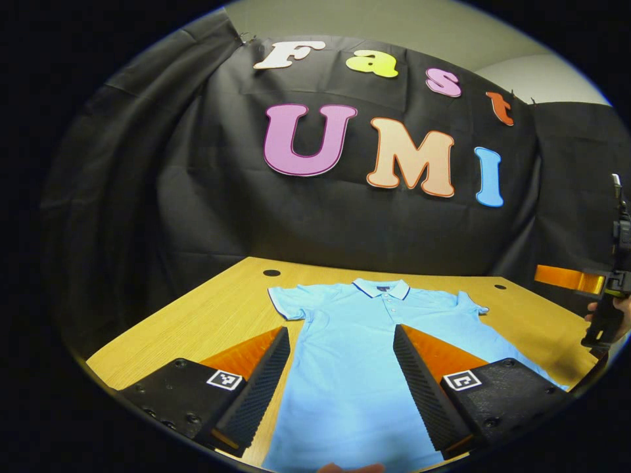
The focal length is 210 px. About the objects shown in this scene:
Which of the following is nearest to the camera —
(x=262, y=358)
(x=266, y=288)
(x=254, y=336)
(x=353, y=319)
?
(x=262, y=358)

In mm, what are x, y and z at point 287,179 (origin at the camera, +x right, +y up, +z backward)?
(-98, 217, -685)

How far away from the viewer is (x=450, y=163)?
24.23 inches

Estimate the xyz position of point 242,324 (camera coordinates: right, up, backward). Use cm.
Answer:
(-14.0, -18.1, -34.0)

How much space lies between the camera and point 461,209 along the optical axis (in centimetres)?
63.2

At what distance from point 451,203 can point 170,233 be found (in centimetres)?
108.4

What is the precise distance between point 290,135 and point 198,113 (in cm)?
47.0

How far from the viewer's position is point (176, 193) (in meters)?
0.686

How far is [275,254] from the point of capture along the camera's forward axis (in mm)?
743

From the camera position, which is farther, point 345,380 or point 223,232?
point 223,232

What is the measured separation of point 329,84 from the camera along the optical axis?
63.8 centimetres

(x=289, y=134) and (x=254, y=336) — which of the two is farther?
(x=289, y=134)

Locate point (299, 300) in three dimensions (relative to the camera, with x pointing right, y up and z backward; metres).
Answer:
(-0.040, -0.166, -0.462)

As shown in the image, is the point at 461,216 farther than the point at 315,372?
Yes

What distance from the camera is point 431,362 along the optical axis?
77 mm

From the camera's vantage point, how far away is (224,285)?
1.629 ft

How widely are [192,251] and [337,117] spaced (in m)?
0.776

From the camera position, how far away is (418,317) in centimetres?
37.4

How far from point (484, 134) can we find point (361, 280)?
0.873m

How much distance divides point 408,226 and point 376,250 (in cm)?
14.8

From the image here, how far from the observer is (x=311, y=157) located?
0.663m

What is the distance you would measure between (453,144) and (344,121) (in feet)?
1.395

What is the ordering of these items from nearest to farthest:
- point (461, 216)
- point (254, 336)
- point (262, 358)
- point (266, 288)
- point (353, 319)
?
1. point (262, 358)
2. point (254, 336)
3. point (353, 319)
4. point (266, 288)
5. point (461, 216)
